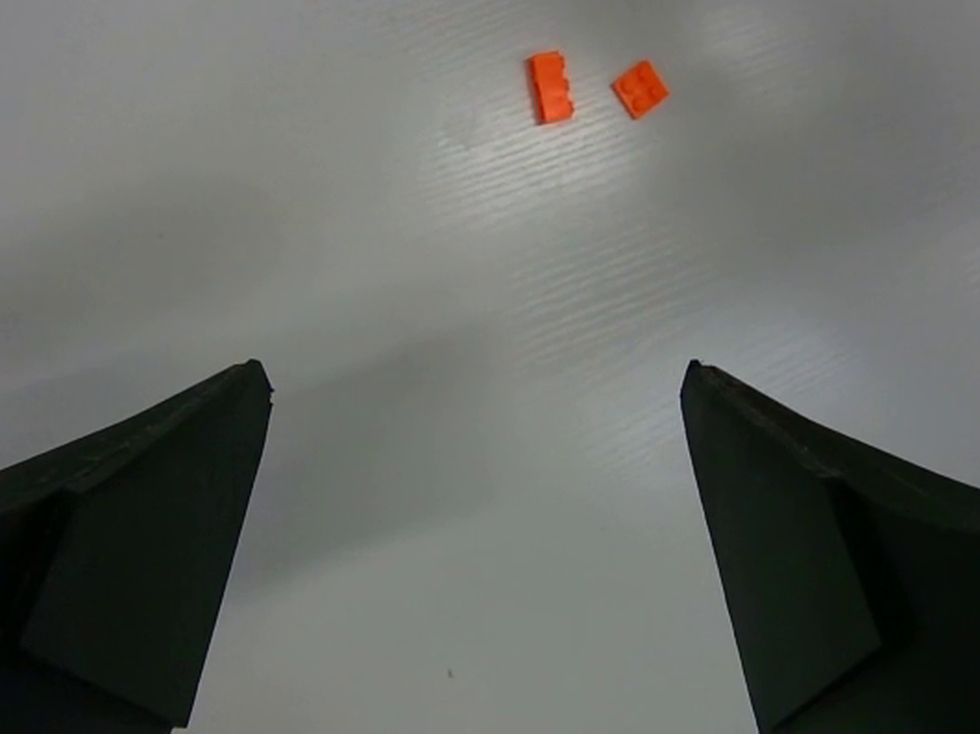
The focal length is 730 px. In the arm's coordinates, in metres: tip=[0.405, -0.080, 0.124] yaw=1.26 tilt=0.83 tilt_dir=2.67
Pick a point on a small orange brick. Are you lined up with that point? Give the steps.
Small orange brick: pixel (638, 87)
Spot straight below the gripper: (429, 325)
Gap right in the image ≈ 0.077 m
Gap up in the image ≈ 0.086 m
Image right, in the arm's axes = (cos(yaw), sin(yaw)) = (cos(1.26), sin(1.26)) = (0.306, 0.952)
Image up, in the arm's axes = (-sin(yaw), cos(yaw)) = (-0.952, 0.306)
Move = gap right · image right + gap up · image up = 0.077 · (0.306, 0.952) + 0.086 · (-0.952, 0.306) = (-0.058, 0.100) m
New position = tip + move = (0.405, -0.080) + (-0.058, 0.100) = (0.347, 0.020) m
Distance to move = √((-0.058)² + 0.100²) = 0.116 m
Lined up (within 0.02 m)? 0.116 ≥ 0.02, so no
